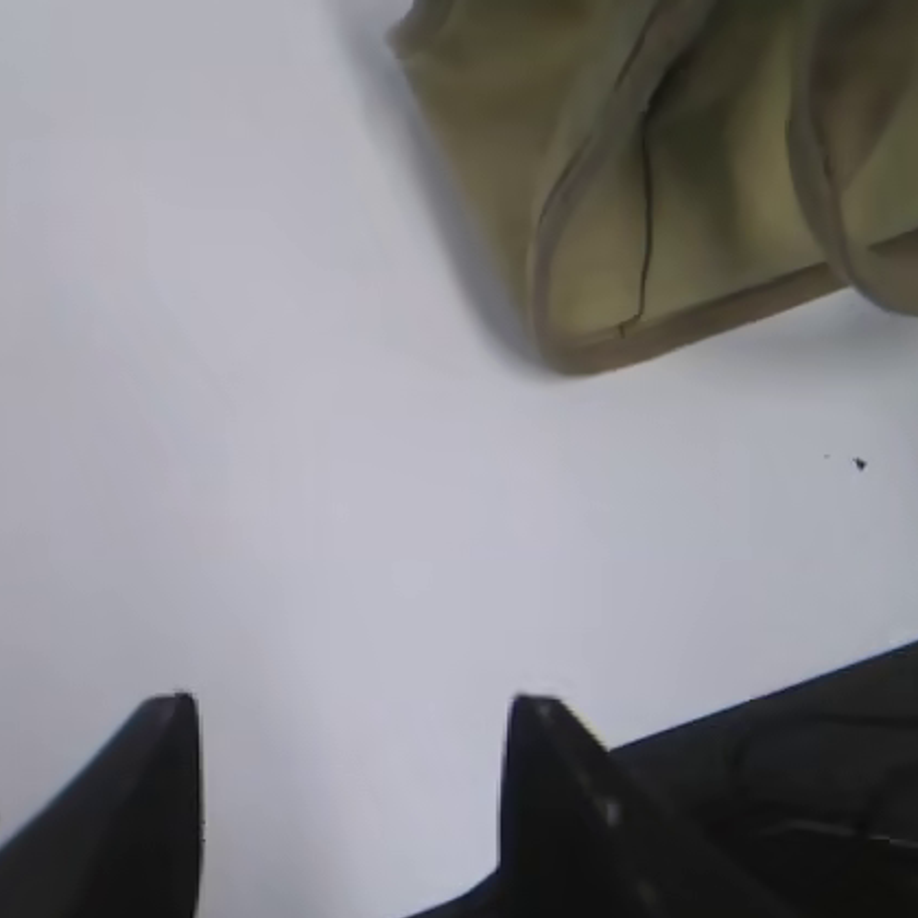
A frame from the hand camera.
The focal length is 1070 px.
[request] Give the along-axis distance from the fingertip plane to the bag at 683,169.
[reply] ~23.5 cm
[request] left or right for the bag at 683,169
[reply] right
